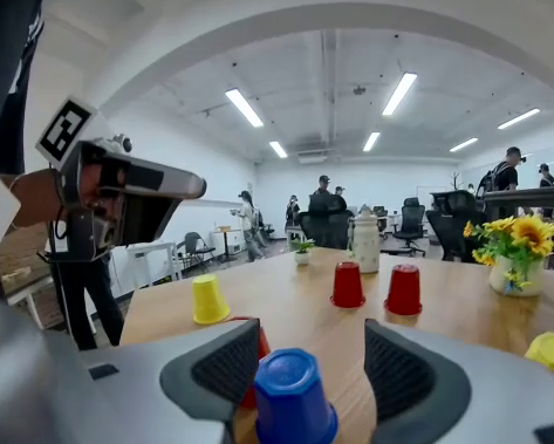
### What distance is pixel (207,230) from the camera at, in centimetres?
About 429.7 centimetres.

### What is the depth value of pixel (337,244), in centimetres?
About 126.3 centimetres.

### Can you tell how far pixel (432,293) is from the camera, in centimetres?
About 26.1 centimetres.

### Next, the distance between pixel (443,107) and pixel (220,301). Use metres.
About 5.569 metres.

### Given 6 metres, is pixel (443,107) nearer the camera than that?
Yes.

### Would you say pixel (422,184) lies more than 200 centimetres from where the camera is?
Yes.

